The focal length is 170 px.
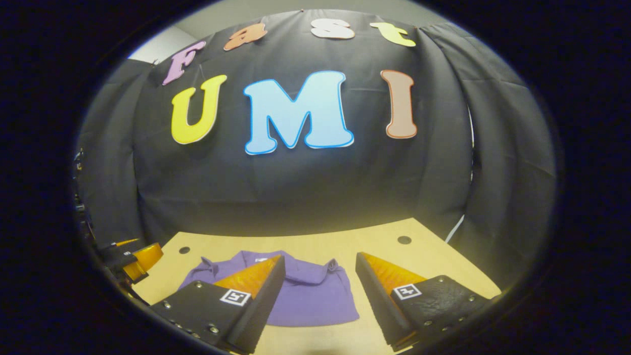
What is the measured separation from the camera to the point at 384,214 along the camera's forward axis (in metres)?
0.598

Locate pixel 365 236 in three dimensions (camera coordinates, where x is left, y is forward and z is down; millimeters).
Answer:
(-184, 541, 245)

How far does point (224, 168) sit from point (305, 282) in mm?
486

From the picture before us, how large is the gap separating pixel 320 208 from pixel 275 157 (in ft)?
0.822

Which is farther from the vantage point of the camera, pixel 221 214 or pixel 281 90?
pixel 221 214

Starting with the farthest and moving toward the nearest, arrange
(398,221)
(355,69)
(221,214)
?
(398,221) > (221,214) > (355,69)

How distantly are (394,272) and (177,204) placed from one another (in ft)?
2.618

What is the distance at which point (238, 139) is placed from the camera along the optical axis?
1.625 feet

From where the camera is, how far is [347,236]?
556 mm

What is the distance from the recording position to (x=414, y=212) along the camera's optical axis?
2.021 ft

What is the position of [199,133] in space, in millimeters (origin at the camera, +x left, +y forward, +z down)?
(437, 480, -195)

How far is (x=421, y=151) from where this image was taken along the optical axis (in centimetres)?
54.5

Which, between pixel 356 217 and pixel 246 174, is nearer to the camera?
pixel 246 174

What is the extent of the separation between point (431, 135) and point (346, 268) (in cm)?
64.2

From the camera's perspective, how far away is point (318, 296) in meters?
0.279

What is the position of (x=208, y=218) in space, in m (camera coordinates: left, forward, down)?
(0.441, 0.542, 0.188)

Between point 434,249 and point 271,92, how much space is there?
821 mm

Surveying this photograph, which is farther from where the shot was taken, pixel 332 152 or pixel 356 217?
pixel 356 217

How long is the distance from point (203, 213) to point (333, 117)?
64.8cm

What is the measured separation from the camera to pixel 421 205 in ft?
1.954

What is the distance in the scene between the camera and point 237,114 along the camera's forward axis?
47.9cm

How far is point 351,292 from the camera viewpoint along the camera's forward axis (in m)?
0.297

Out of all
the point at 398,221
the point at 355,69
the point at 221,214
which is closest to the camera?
the point at 355,69
